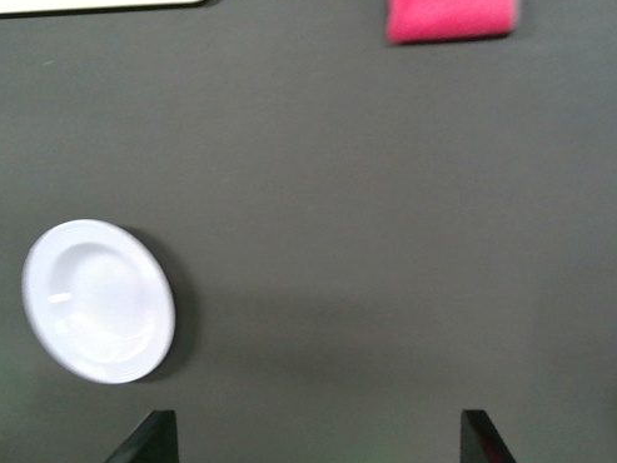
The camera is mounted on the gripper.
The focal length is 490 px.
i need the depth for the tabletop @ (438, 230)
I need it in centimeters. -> ~52.0cm
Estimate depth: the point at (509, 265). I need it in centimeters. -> ~50.3cm
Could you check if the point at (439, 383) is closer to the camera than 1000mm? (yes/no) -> yes
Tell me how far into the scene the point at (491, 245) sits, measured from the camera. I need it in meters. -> ~0.505m
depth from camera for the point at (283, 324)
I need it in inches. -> ~23.6in
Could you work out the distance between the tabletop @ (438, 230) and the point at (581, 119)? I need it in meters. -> ~0.176m
